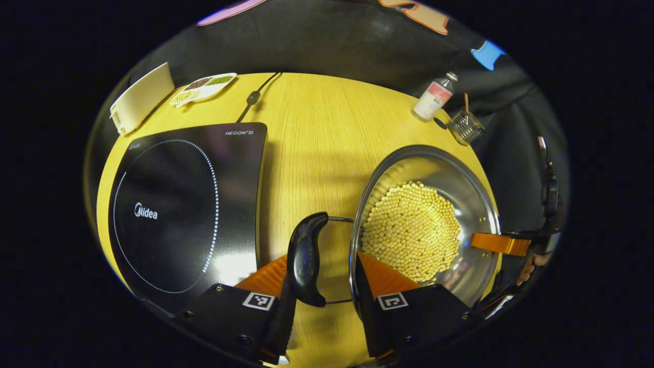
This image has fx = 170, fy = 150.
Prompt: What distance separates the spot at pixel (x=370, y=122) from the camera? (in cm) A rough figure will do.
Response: Approximately 28 centimeters

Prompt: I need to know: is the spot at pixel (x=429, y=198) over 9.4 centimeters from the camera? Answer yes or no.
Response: Yes

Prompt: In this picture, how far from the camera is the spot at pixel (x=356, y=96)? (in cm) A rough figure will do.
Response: Approximately 32 centimeters

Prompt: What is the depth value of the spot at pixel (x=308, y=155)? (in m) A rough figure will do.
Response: Approximately 0.21 meters

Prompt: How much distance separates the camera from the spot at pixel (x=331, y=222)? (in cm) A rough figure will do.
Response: Approximately 18 centimeters

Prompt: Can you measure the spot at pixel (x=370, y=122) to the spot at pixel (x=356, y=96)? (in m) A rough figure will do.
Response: Approximately 0.11 meters

